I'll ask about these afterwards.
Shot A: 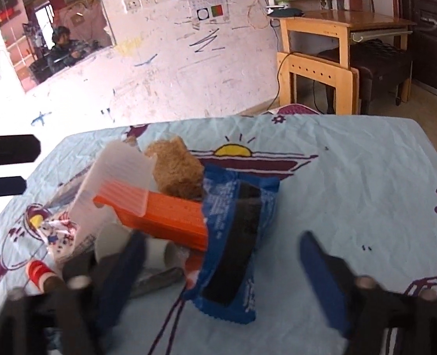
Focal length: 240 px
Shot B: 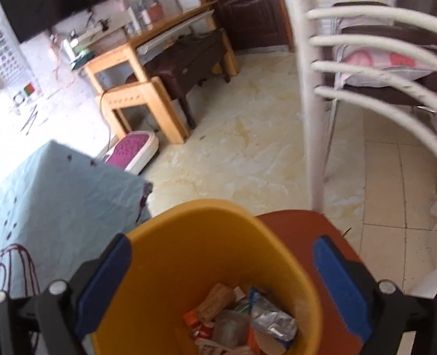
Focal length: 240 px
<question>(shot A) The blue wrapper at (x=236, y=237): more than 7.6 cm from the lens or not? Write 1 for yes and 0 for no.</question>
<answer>1</answer>
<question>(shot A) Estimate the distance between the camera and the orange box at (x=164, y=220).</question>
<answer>15.4 cm</answer>
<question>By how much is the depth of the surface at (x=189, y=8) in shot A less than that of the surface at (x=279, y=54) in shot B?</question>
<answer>104.7 cm</answer>
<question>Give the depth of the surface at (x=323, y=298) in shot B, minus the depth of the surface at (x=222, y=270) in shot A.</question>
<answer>20.1 cm</answer>
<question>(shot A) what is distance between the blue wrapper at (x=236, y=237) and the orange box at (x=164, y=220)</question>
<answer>5.6 cm</answer>
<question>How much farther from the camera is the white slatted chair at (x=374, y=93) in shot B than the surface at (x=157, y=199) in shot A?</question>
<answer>46.3 cm</answer>
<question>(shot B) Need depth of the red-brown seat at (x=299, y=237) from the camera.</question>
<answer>40.9 cm</answer>
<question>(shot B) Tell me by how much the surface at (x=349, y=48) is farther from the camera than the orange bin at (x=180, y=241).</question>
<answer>29.2 cm</answer>
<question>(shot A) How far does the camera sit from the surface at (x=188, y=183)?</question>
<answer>19.0 cm</answer>
